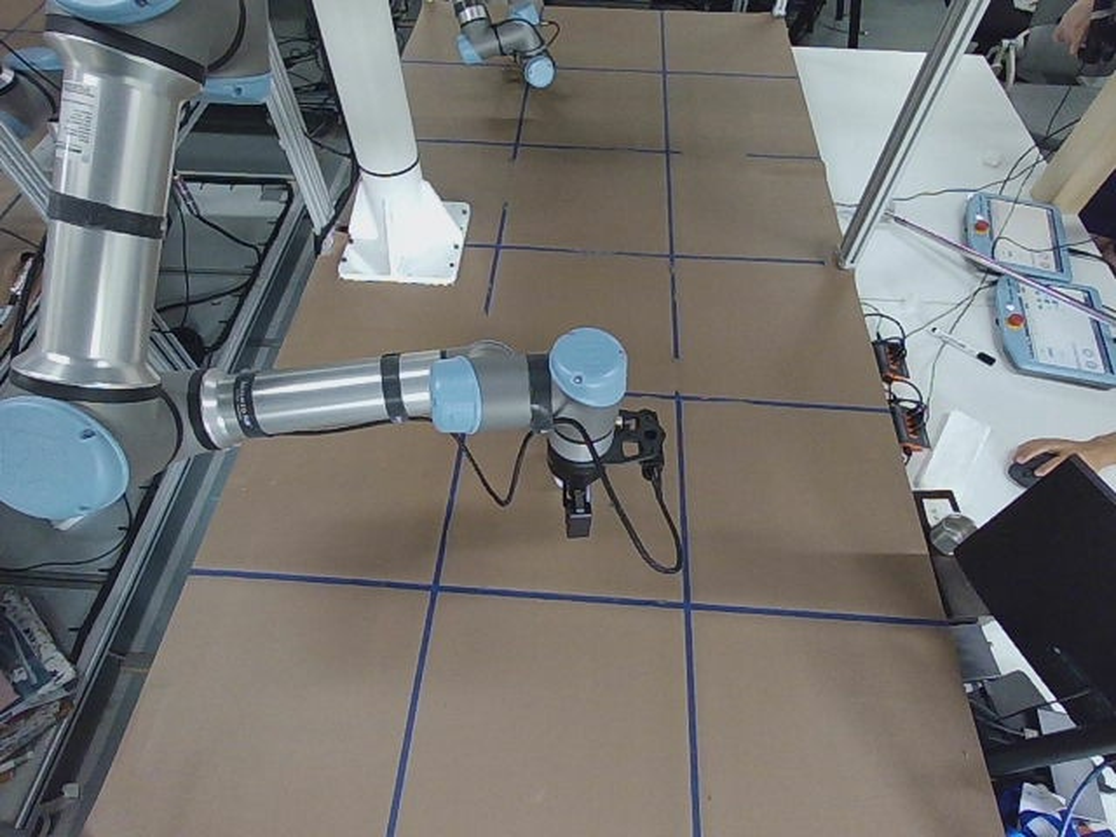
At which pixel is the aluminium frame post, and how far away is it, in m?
(951, 40), 1.029 m
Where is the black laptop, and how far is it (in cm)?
(1041, 569), 83.9 cm
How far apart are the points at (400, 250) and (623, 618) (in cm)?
89.5
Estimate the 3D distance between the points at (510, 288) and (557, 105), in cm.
75.5
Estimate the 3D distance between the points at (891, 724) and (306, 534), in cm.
94.0
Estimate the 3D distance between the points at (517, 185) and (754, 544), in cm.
105.6
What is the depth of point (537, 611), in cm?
100.3
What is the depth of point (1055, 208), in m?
1.69
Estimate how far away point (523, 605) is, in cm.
101.0
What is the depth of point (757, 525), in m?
1.09
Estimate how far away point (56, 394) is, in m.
0.55
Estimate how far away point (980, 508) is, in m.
1.22
